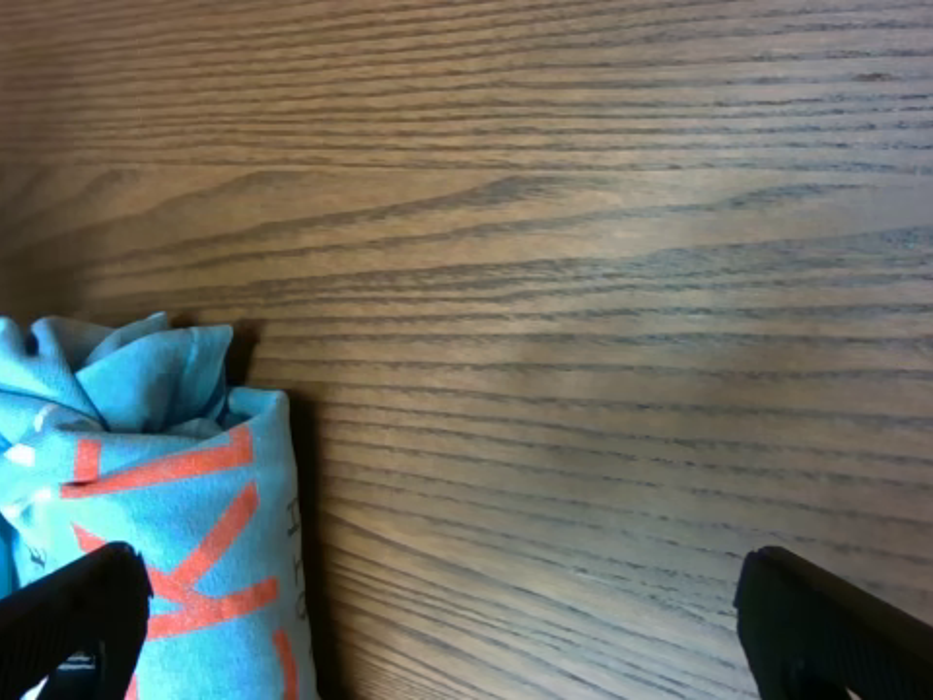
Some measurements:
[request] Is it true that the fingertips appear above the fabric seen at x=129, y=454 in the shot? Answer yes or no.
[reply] no
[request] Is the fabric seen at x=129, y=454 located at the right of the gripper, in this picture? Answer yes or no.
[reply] no
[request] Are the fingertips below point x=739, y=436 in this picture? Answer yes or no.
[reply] yes
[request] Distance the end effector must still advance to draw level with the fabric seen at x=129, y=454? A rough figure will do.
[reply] 0.09 m
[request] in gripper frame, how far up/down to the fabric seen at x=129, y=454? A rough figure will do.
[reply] 0.04 m down
